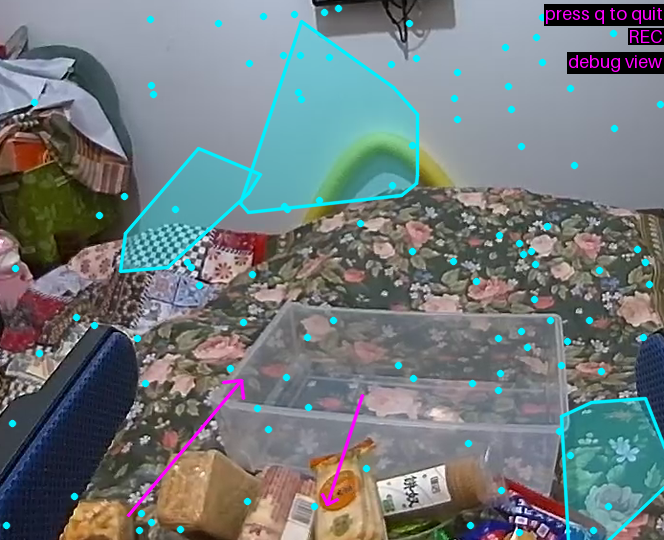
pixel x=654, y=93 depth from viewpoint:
1.5 meters
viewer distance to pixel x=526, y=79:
1.6 meters
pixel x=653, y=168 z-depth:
1.6 meters
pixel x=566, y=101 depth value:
1.6 meters
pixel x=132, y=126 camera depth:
2.0 meters
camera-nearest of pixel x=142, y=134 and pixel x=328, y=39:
pixel x=328, y=39
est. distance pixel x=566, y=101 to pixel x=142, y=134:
1.4 meters
